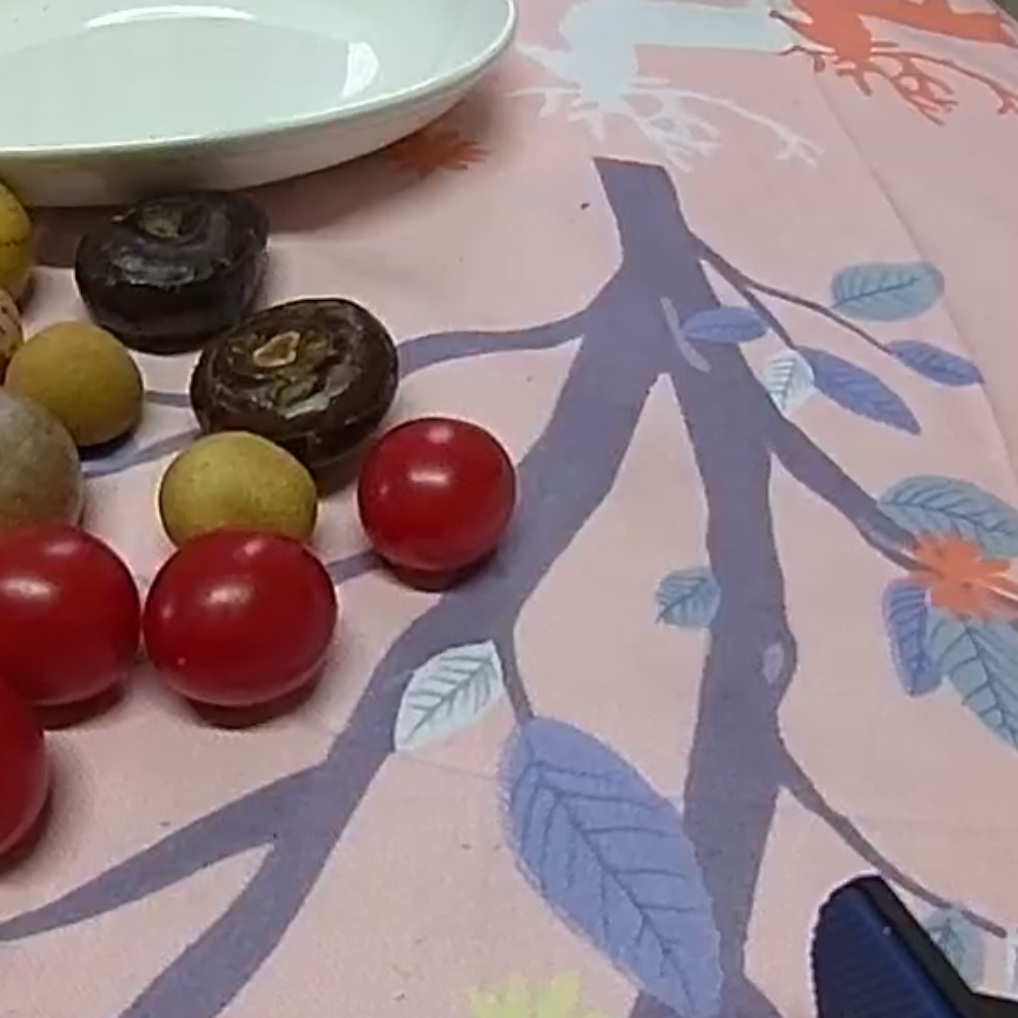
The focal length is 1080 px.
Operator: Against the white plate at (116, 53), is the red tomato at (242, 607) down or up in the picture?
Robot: down
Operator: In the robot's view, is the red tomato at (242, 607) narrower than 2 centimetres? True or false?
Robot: false
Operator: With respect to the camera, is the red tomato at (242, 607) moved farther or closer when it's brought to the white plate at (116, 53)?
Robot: farther
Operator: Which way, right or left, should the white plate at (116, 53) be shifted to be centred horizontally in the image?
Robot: right
